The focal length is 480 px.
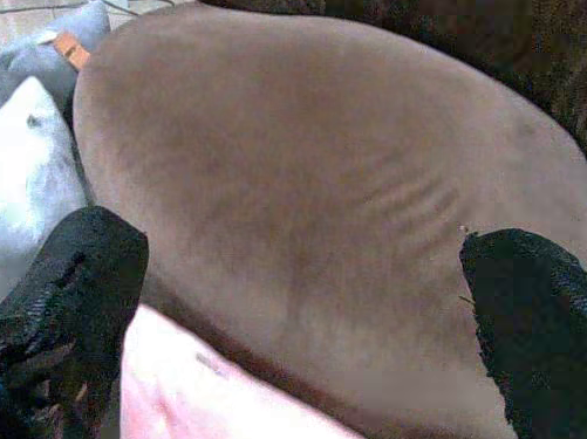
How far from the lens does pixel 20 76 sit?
56.4cm

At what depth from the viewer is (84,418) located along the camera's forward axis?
0.229 feet

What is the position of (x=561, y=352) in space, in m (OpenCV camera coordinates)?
(0.040, 0.020, 0.074)

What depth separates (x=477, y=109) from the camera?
53.7 centimetres

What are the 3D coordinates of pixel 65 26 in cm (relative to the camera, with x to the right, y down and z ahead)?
(-32.3, -27.4, 64.6)

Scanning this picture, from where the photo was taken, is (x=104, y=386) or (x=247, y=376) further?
(x=247, y=376)

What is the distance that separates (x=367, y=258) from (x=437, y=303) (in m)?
0.057

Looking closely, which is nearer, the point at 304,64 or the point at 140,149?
the point at 140,149

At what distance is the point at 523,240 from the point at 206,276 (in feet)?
0.960

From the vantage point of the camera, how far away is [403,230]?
37.1cm

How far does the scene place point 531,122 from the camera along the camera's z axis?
0.549 metres

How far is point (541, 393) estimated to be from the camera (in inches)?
3.10

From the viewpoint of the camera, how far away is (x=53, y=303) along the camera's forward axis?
6.4cm

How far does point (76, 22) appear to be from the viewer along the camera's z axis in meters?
0.666

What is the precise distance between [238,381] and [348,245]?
0.407 ft

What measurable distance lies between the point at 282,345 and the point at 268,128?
7.97 inches

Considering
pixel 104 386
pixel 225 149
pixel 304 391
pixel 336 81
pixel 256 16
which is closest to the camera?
pixel 104 386

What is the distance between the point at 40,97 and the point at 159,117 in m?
0.178

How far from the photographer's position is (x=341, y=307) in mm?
337

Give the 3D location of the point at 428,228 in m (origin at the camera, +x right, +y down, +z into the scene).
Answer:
(0.104, 0.007, 0.376)

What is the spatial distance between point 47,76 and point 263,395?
48.9 cm

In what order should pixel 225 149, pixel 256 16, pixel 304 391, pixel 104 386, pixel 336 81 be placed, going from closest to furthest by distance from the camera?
pixel 104 386 → pixel 304 391 → pixel 225 149 → pixel 336 81 → pixel 256 16

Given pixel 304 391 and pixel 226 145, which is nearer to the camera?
pixel 304 391
